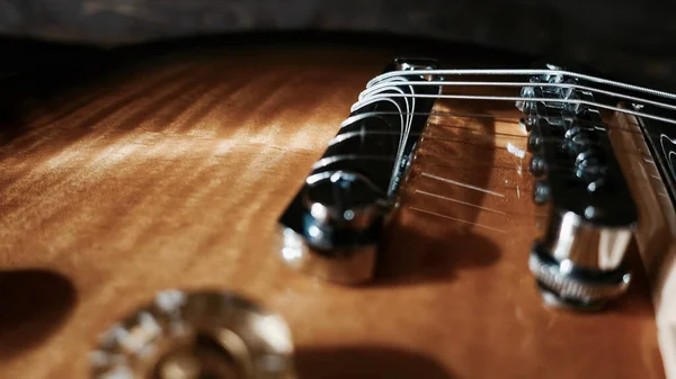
pixel <510, 303> depth (from camera) - 187 mm
the chrome hardware located at <576, 199> depth (from camera) - 184 mm
pixel <496, 229> depth (from camera) - 207 mm
pixel <331, 277> depth (from camera) - 186 mm
pixel <611, 190> depth (from camera) - 186 mm
